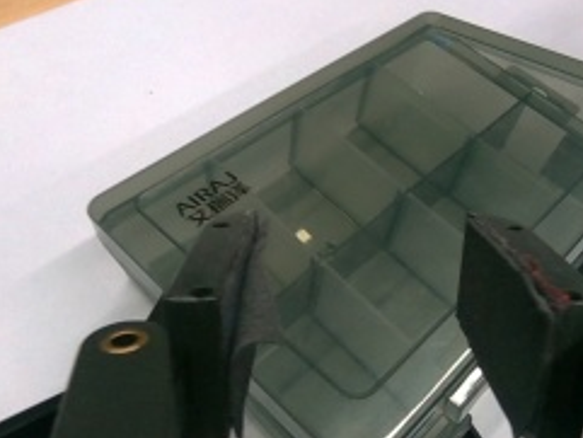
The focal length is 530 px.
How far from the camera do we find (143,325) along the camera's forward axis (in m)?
0.074

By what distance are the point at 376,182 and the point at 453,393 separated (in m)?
0.091

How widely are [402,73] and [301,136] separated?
65 millimetres

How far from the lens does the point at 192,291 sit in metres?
0.077

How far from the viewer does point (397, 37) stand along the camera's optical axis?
0.864 feet

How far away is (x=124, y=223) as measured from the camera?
0.611 ft

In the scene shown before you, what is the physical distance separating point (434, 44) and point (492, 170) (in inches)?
3.21

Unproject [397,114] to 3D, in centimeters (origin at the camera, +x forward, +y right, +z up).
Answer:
(25.7, 5.2, 5.1)

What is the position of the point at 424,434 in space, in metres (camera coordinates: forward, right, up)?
(0.158, 0.041, -0.066)

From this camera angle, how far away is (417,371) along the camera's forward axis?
6.64 inches

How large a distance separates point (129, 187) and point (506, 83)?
7.30 inches

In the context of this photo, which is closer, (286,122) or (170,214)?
(170,214)

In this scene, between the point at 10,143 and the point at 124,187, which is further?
the point at 10,143

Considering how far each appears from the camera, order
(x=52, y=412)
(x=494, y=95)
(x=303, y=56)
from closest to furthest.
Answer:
(x=52, y=412), (x=494, y=95), (x=303, y=56)

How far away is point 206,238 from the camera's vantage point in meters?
0.095

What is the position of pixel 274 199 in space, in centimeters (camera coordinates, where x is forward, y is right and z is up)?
(24.9, -0.8, 0.9)

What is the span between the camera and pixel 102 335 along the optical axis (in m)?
0.072

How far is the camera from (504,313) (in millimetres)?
85

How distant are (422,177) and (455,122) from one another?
4.6cm

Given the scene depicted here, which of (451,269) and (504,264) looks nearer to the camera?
(504,264)

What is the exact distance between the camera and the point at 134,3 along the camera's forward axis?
0.336 metres

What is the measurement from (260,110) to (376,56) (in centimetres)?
7.0

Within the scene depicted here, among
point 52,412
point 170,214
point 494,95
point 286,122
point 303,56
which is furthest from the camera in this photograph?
point 303,56
